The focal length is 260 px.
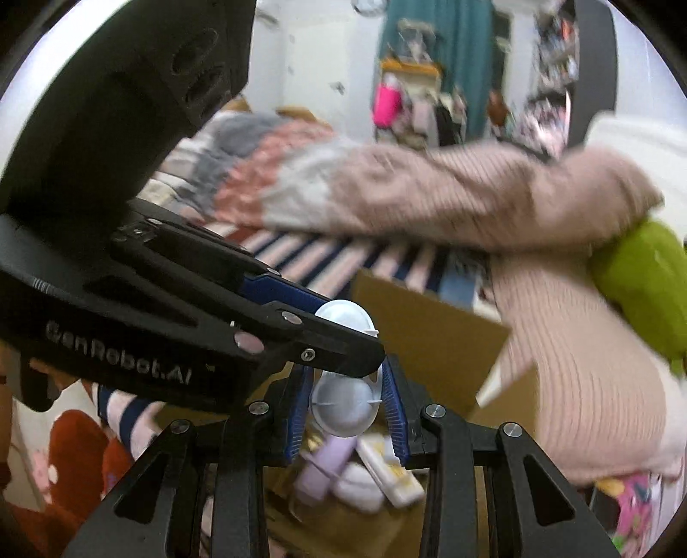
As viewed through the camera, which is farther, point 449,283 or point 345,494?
point 449,283

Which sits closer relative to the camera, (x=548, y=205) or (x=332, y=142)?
(x=548, y=205)

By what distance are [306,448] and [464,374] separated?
15.2 cm

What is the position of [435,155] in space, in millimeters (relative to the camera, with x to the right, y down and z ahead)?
(197, -294, 486)

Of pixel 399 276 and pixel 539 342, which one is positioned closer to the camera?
pixel 539 342

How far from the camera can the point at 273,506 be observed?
177 mm

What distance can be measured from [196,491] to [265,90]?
3.454 metres

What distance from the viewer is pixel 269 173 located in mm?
561

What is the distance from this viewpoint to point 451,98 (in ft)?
5.902

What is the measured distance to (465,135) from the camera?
6.680 ft

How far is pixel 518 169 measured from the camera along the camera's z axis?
0.314 m

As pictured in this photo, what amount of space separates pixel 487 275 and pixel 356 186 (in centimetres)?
32.6

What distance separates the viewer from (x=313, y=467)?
0.192m

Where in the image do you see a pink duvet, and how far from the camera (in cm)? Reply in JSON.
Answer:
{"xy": [430, 193], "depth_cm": 43.9}

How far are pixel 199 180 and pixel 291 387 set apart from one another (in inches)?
29.60

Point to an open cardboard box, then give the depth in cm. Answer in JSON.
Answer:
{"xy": [430, 326], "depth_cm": 18.2}

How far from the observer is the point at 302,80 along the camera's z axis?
2442 millimetres

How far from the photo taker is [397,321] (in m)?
0.192

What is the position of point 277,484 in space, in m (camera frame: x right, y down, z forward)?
(-0.059, 0.172, 0.188)
